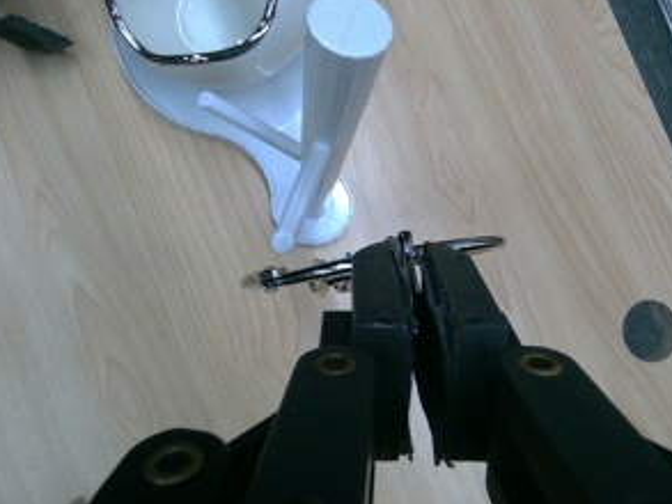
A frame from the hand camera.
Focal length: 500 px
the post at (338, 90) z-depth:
4.9 inches
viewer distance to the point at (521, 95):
15.3 inches
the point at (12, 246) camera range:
13.7 inches
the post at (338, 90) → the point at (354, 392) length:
3.3 inches
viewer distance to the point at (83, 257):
13.8 inches
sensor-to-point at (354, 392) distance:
2.6 inches
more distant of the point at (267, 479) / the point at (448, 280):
the point at (448, 280)
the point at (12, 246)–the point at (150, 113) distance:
5.1 inches
